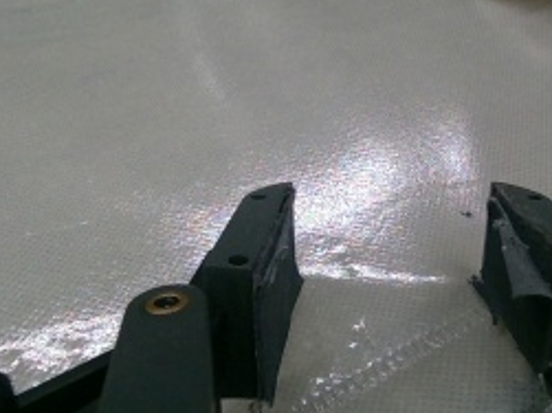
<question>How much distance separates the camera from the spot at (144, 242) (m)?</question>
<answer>0.172m.</answer>
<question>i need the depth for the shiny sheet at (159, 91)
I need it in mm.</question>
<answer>236mm.</answer>
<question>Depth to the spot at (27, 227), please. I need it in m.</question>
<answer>0.182m.</answer>
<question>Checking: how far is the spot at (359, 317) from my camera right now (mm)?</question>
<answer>132mm.</answer>
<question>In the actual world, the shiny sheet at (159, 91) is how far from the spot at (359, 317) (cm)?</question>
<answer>15.6cm.</answer>
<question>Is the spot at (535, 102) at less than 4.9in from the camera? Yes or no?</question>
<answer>No.</answer>
